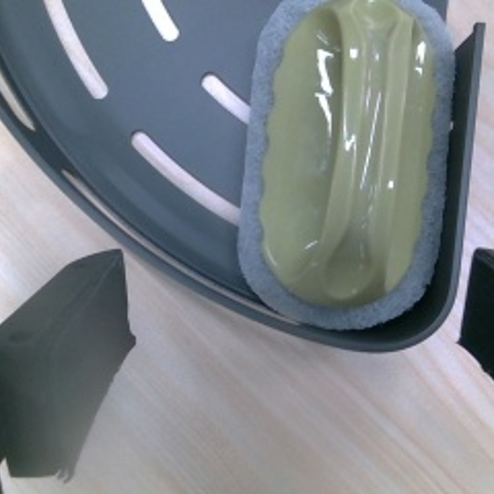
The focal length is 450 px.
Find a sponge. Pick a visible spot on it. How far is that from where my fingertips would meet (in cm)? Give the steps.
Where the fingertips would meet: pixel (292, 272), depth ≈ 11.2 cm
Sponge: pixel (315, 293), depth ≈ 15.8 cm
Forward = object depth - fingertip depth = 15.8 - 11.2 = 4.6 cm
Right of the fingertips ≈ 1.2 cm
Down from the fingertips ≈ 1.0 cm
Straight-line distance = sqrt(forward^2 + right^2 + down^2) = sqrt(4.6^2 + 1.2^2 + 1.0^2) = 4.9 cm
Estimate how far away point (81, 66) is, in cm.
19.7
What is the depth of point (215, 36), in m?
0.196
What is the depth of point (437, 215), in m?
0.174
